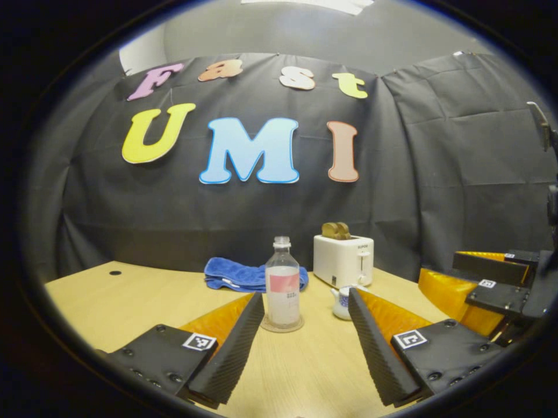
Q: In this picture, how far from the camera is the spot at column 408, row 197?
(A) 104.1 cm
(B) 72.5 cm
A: B
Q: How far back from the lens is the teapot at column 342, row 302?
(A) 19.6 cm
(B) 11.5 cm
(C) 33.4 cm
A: C
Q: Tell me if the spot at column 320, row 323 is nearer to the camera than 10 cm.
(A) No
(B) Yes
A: A
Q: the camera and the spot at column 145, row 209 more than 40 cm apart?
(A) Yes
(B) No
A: A
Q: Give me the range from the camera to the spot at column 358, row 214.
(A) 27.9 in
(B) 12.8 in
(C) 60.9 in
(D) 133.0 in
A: A
